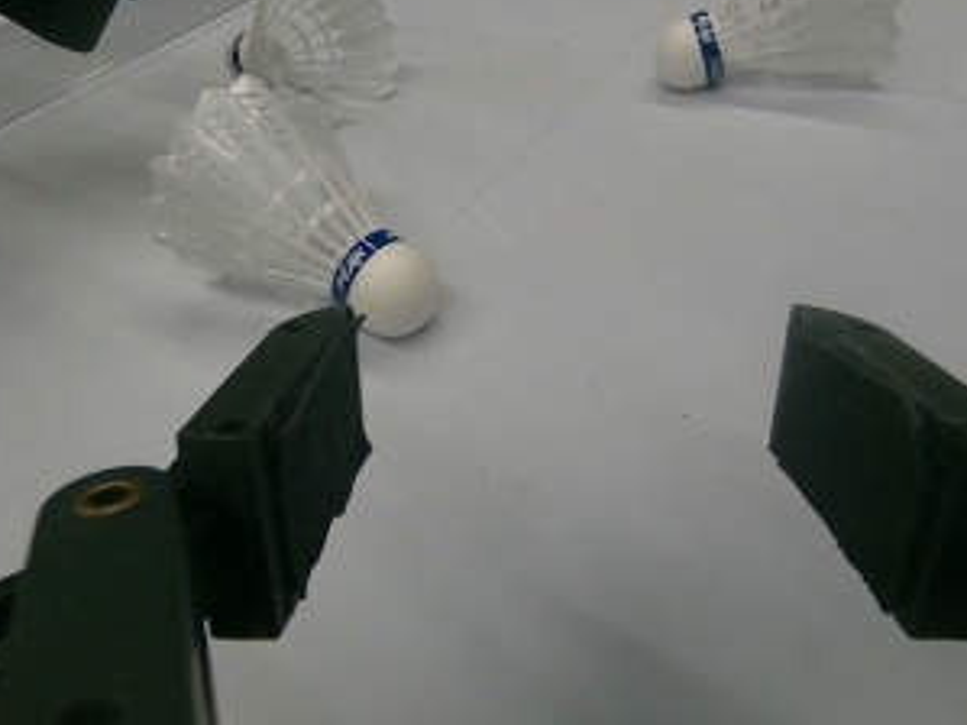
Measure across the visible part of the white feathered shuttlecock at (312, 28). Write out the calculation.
Actual size ≈ 6.0 cm
Edge pixels: (260, 3), (397, 70)
Size in the image = √((397 - 260)² + (70 - 3)²) = 153 px
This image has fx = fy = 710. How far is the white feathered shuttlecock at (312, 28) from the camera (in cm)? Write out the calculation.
Depth = focal length · actual size / size in the image = 710 · 6.0 / 153 = 27.8 cm
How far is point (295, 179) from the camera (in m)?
0.19
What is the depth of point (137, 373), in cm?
19.9
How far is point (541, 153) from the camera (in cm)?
25.8
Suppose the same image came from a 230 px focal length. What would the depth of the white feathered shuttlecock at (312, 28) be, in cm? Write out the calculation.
Depth = focal length · actual size / size in the image = 230 · 6.0 / 153 = 9.0 cm
